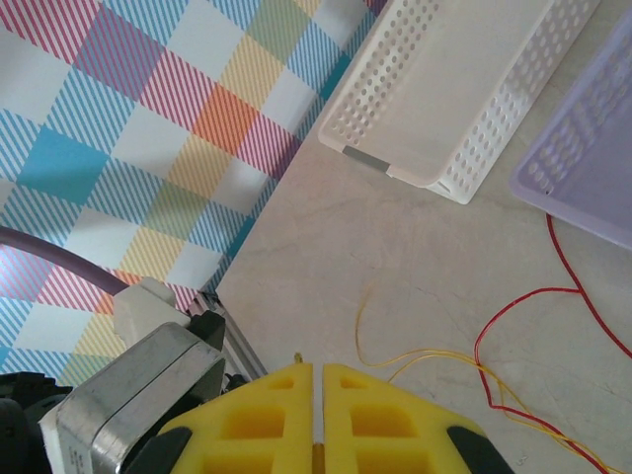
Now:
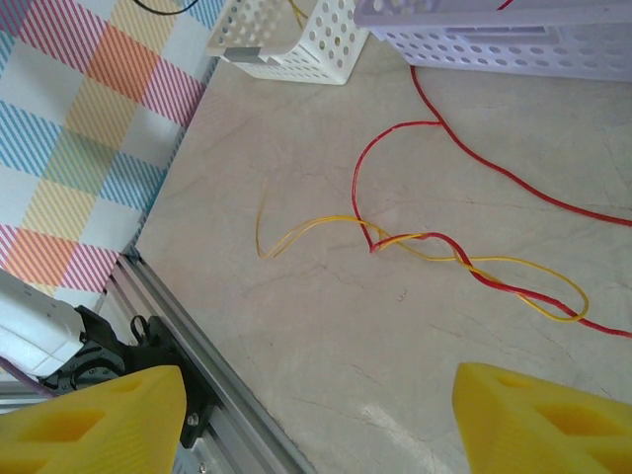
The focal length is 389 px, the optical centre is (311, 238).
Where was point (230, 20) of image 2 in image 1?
[345, 105]
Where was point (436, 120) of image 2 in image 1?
[575, 288]
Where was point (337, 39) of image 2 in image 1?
[469, 168]
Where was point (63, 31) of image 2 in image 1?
[177, 93]
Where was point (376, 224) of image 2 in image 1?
[495, 373]
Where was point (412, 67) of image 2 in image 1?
[548, 216]
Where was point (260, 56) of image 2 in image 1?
[387, 173]
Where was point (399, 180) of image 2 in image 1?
[525, 335]
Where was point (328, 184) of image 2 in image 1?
[441, 308]
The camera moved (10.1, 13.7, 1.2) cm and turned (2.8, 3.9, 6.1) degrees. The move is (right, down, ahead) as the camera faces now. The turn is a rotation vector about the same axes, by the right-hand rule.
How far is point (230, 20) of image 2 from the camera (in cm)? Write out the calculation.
Same point in image 1: (345, 105)
Lens distortion: small
Corrected for the turn = (345, 105) rotated by (-2.8, -3.9, -6.1) degrees = (305, 125)
Shift in y = 125 − 20 = 105 px
Pixels from centre = 125 − 238 = -113 px
Depth = (focal length × move down − pixels from centre × move ahead) / shift = (389 × 13.7 − (-113) × 1.2) / 105 = (5329.3 − (-135.6)) / 105 = 5464.9 / 105 = 52.0 cm
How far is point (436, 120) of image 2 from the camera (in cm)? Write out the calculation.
Same point in image 1: (575, 288)
Lens distortion: small
Corrected for the turn = (575, 288) rotated by (-2.8, -3.9, -6.1) degrees = (544, 279)
Shift in y = 279 − 120 = 159 px
Pixels from centre = 279 − 238 = 41 px
Depth = (focal length × move down − pixels from centre × move ahead) / shift = (389 × 13.7 − 41 × 1.2) / 159 = (5329.3 − 49.2) / 159 = 5280.1 / 159 = 33.2 cm
